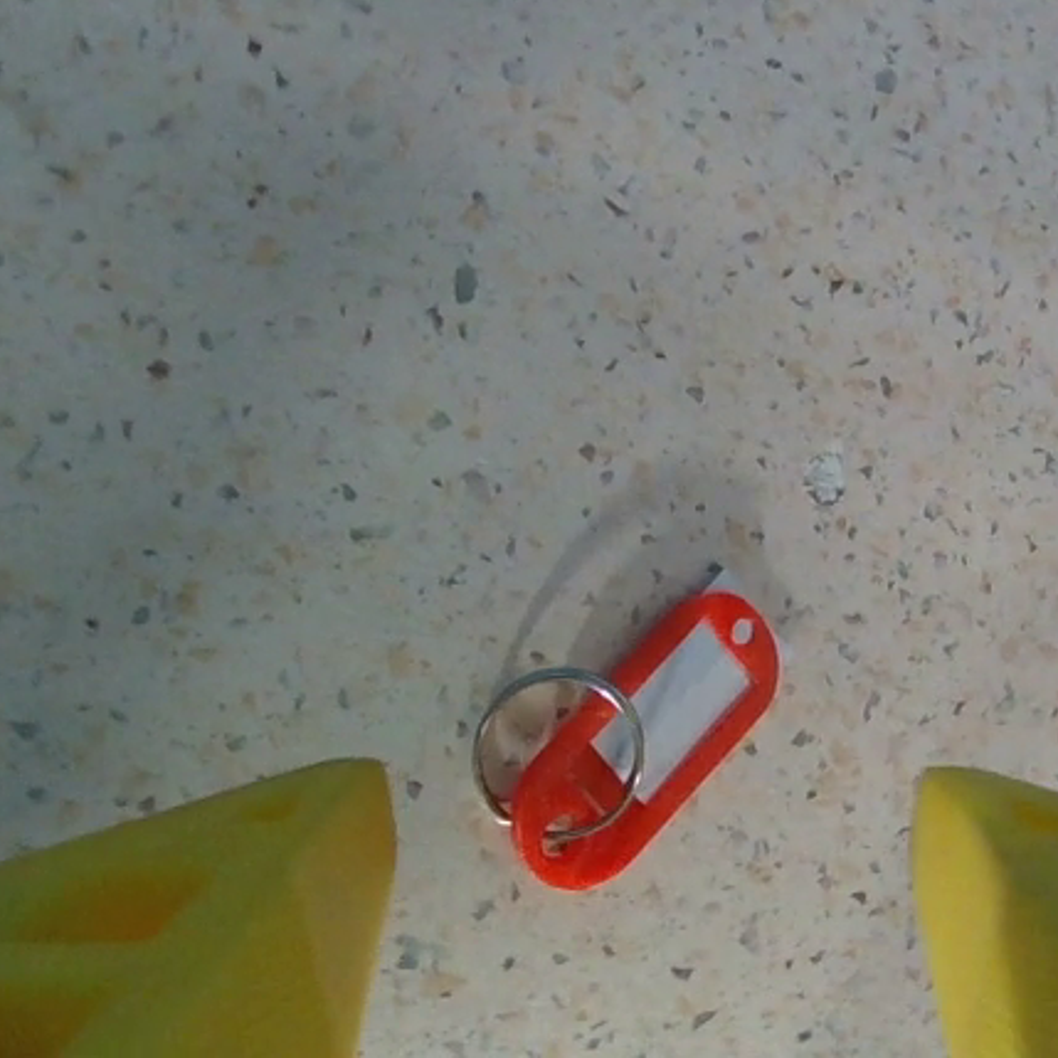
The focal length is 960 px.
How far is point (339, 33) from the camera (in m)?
0.13
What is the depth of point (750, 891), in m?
0.14
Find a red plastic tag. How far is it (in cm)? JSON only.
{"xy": [711, 657], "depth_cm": 14.2}
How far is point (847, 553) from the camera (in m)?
0.15
